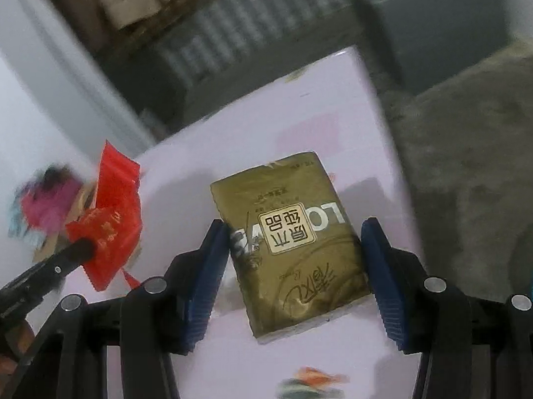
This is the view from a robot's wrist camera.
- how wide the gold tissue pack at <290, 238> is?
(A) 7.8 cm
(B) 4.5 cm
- B
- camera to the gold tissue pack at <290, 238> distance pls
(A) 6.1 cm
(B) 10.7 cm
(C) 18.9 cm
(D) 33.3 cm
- B
